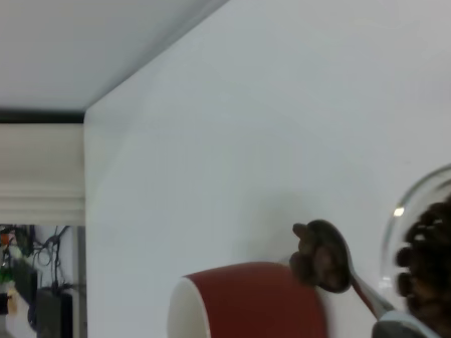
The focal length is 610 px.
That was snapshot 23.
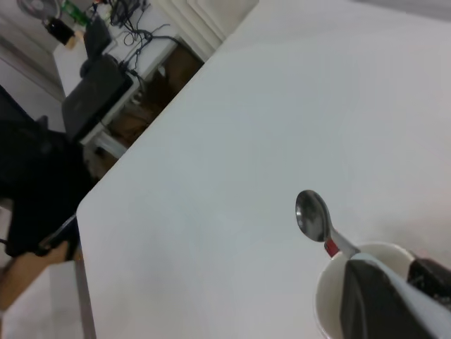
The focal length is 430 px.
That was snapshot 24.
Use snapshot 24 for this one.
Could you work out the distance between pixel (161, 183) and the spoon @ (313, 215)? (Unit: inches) about 20.3 inches
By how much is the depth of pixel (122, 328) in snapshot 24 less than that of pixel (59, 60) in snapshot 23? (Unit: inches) 6.7 inches
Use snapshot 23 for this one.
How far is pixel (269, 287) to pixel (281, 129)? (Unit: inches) about 4.9 inches
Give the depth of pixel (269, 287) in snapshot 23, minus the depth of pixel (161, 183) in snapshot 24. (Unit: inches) -12.3 inches
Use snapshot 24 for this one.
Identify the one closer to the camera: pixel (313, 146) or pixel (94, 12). pixel (313, 146)
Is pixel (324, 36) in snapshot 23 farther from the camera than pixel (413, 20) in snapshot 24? no
